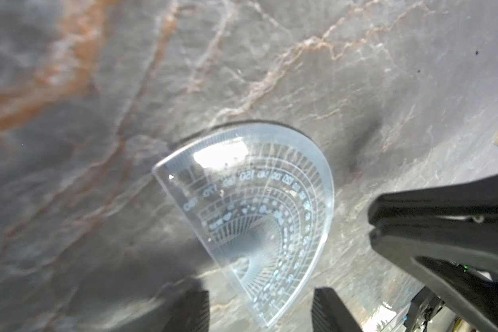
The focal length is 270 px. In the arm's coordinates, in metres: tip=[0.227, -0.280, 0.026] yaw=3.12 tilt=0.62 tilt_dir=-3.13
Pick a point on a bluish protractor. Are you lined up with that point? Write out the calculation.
Bluish protractor: pixel (254, 213)
Spot straight below the gripper: (237, 279)
Offset right in the image ≈ 0.008 m
Offset up in the image ≈ 0.026 m
Image right, in the arm's axes = (cos(yaw), sin(yaw)) = (cos(3.12), sin(3.12)) = (-1.000, 0.022)
Image up, in the arm's axes = (-sin(yaw), cos(yaw)) = (-0.022, -1.000)
Move = offset right × image right + offset up × image up = 0.008 × (-1.000, 0.022) + 0.026 × (-0.022, -1.000) = (-0.009, -0.026) m
Target = tip + move = (0.227, -0.280) + (-0.009, -0.026) = (0.218, -0.306) m
Distance to move = √((-0.009)² + (-0.026)²) = 0.028 m
Lined up (within 0.02 m)? 0.028 ≥ 0.02, so no
